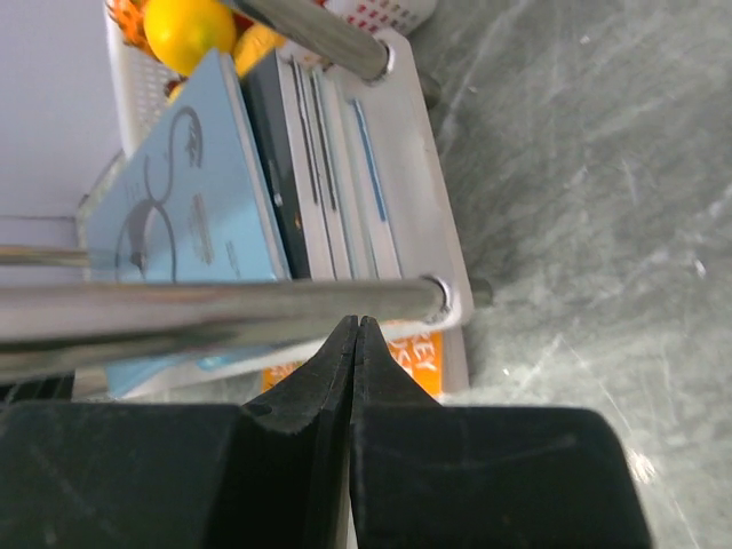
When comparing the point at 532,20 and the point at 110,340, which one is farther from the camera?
the point at 532,20

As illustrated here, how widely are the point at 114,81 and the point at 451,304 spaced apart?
1.405 feet

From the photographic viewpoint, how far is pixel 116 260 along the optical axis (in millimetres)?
329

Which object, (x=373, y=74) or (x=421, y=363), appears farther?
(x=421, y=363)

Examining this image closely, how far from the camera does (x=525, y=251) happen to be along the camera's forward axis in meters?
0.30

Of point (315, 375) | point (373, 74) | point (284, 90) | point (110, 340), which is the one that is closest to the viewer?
point (315, 375)

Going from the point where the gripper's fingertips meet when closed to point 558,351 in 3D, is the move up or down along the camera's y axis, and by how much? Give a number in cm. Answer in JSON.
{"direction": "down", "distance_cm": 3.2}

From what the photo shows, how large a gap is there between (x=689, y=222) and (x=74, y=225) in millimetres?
963

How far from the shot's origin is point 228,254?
0.24m

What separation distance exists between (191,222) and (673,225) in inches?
10.74

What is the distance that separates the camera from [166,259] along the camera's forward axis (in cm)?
27.9

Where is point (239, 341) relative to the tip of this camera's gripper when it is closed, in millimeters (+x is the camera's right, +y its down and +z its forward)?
(-42, 6, 9)

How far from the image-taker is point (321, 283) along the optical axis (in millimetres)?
193

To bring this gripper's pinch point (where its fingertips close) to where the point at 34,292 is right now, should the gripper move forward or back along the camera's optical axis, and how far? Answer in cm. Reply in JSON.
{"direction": "back", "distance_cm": 3.5}

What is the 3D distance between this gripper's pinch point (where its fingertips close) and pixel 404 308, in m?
0.09

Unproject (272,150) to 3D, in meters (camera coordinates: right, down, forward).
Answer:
(-0.056, -0.066, 0.243)

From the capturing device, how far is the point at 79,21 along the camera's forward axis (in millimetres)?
494

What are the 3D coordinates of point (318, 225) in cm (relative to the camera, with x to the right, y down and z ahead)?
(-2.9, -2.4, 23.3)

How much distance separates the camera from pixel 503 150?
1.015 feet

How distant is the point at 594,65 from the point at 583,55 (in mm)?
10

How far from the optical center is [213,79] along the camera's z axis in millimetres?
249

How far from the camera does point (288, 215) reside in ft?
0.75

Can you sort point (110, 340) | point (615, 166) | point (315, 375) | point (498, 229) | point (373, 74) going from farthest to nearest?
1. point (498, 229)
2. point (373, 74)
3. point (615, 166)
4. point (110, 340)
5. point (315, 375)

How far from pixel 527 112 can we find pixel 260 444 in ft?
1.01

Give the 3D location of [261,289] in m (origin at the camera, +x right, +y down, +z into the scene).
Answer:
(-0.042, 0.007, 0.166)

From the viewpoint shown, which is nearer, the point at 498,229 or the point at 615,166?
the point at 615,166

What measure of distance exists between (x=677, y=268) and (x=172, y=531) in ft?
0.93
